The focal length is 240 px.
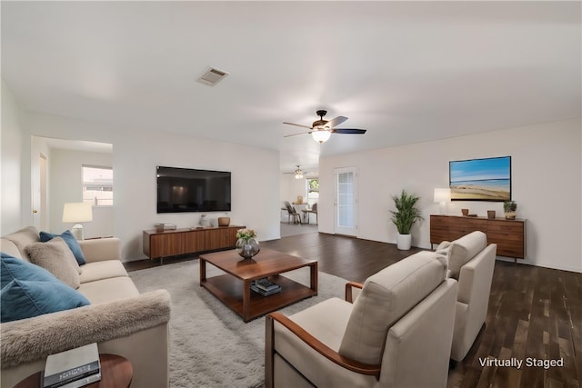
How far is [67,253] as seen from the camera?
7.06ft

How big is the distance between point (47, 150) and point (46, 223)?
1.50 m

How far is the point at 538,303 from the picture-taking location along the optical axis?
8.97 ft

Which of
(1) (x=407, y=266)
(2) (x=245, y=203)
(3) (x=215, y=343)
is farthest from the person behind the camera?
(2) (x=245, y=203)

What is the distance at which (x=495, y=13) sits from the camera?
1.63 meters

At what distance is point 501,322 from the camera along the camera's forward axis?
2.35 m

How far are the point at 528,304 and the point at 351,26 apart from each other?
3469 millimetres

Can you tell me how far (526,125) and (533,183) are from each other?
102cm

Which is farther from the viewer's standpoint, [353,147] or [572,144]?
[353,147]

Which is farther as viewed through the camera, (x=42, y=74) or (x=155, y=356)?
(x=42, y=74)

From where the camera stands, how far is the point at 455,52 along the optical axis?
6.81 ft

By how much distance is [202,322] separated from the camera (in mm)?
2342

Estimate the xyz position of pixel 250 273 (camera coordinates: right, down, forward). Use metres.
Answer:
(-0.43, 0.84, 2.54)

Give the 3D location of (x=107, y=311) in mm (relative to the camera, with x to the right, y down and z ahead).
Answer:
(-883, 565, 1159)

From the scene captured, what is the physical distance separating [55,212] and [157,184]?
268cm

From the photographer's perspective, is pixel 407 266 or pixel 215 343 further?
pixel 215 343

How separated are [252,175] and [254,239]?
3275 millimetres

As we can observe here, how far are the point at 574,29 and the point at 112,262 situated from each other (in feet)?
15.6

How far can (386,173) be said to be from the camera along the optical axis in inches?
244

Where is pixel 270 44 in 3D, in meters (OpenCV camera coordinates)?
(-0.17, -1.22, 1.97)

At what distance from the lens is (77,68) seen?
7.68 feet

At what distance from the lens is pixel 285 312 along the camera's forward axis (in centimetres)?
253

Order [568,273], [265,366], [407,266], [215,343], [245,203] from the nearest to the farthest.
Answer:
1. [407,266]
2. [265,366]
3. [215,343]
4. [568,273]
5. [245,203]
